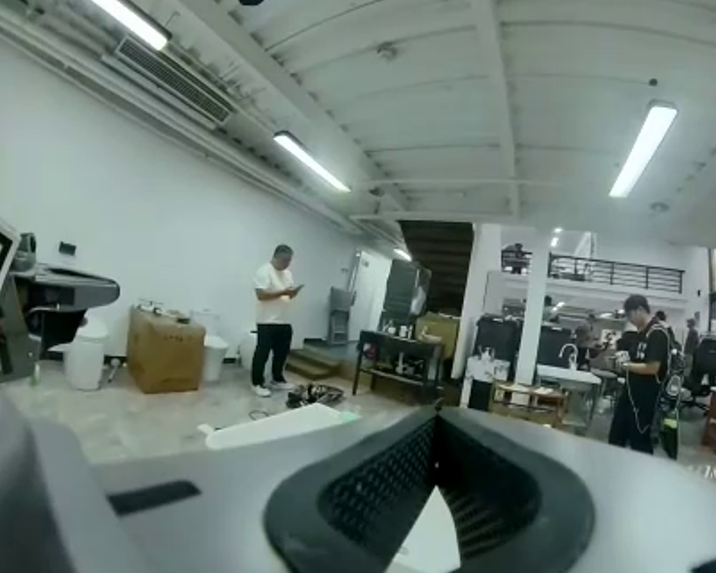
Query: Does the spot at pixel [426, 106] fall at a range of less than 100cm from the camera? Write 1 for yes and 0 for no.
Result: 0
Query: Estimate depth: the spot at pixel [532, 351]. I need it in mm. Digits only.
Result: 2613
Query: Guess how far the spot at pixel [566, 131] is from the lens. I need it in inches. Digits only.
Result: 60.6
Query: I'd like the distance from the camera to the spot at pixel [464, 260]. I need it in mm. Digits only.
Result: 4296
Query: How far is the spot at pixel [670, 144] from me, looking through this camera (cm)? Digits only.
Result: 103.6
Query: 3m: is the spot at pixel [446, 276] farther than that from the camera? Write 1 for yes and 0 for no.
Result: 1
